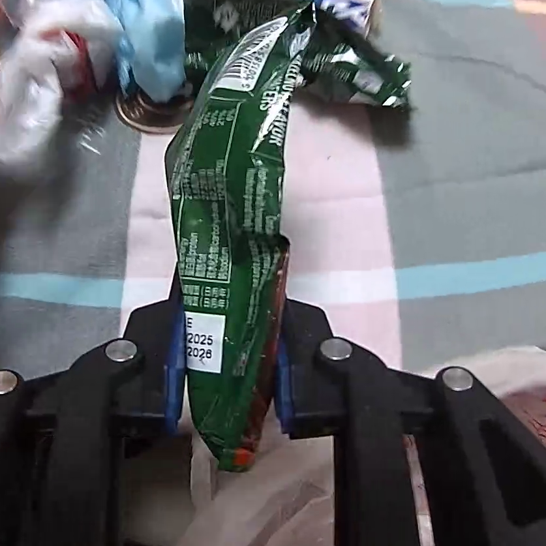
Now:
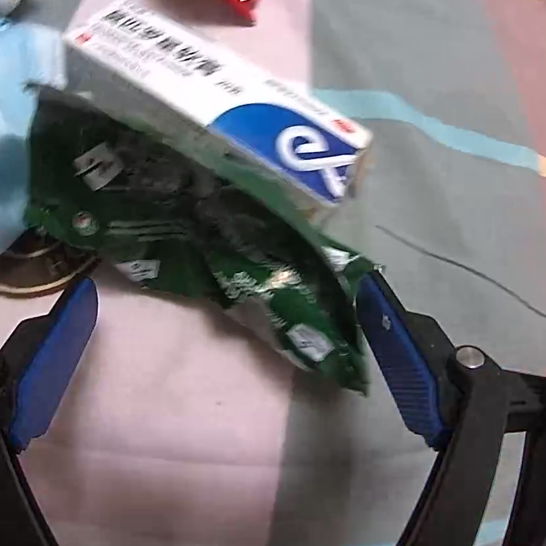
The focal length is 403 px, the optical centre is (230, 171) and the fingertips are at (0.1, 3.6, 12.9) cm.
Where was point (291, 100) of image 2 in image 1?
out of view
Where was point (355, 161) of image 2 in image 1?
[369, 7]
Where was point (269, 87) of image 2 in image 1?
out of view
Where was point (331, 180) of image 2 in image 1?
[357, 19]
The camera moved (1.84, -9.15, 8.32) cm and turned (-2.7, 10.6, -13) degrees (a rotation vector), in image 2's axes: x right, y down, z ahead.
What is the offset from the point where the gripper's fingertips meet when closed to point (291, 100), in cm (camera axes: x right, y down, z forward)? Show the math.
In image 1: out of view, so can't triangulate
Depth ≈ 16.1 cm
Right of the camera = (x − centre x) × depth ÷ focal length = (291 − 230) × 16.1 ÷ 403 = 2.4 cm
Down from the camera = (y − centre y) × depth ÷ focal length = (100 − 171) × 16.1 ÷ 403 = -2.8 cm
From the fingertips = (right, down, depth) − fingertips = (2.4, -2.8, 16.1) − (0.1, 3.6, 12.9) = (2.3, -6.4, 3.2) cm
Would closing now pinch that exact spot? no
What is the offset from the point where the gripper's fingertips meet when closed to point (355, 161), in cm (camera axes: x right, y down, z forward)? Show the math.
In image 1: (369, 7)
Lens distortion: too large to triangulate
Depth ≈ 15.3 cm
Right of the camera ≈ 4.9 cm
Down from the camera ≈ -0.4 cm
From the fingertips = (right, down, depth) − fingertips = (4.9, -0.4, 15.3) − (0.1, 3.6, 12.9) = (4.8, -4.0, 2.4) cm
Would closing now pinch that exact spot? no
